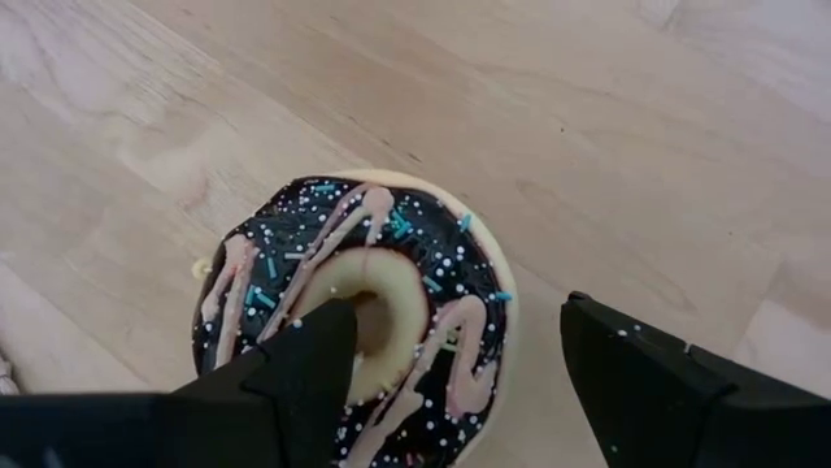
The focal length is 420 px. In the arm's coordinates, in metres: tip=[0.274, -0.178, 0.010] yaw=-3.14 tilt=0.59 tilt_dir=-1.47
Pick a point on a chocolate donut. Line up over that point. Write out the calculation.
Chocolate donut: at (429, 326)
Where the gripper would land: (460, 310)
Gap right in the picture: about -0.008 m
Gap up in the picture: about -0.005 m
Picture right, in the arm's axes = (cos(yaw), sin(yaw)) = (cos(-3.14), sin(-3.14)) = (-1.000, -0.002)
Picture up, in the arm's axes = (-sin(yaw), cos(yaw)) = (0.002, -1.000)
Move = gap right * picture right + gap up * picture up = -0.008 * (-1.000, -0.002) + (-0.005) * (0.002, -1.000) = (0.008, 0.005) m
New position = tip + move = (0.274, -0.178) + (0.008, 0.005) = (0.282, -0.173) m
Distance to move = sqrt(0.008^2 + 0.005^2) = 0.009 m
Lined up before moving (within 0.02 m)? 0.009 < 0.02, so yes
